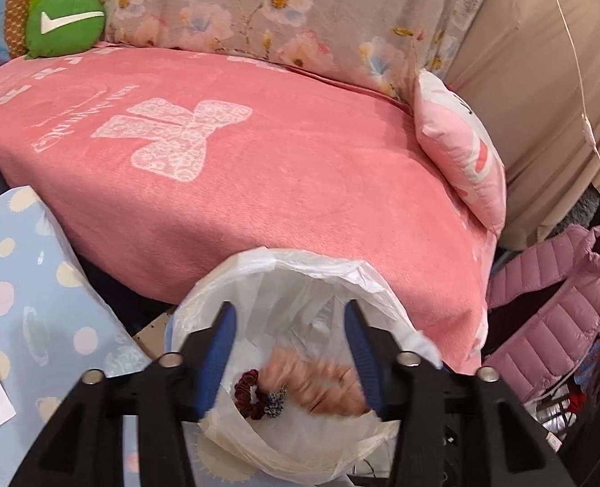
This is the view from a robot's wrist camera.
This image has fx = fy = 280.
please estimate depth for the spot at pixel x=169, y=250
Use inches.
13.6 inches.

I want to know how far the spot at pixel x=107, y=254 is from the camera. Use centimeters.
37.7 centimeters.

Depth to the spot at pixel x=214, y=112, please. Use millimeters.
459 millimeters.

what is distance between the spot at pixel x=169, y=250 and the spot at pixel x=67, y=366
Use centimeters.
20.8 centimeters.

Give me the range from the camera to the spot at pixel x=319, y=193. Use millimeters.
393 millimeters.

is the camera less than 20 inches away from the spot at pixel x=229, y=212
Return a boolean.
True

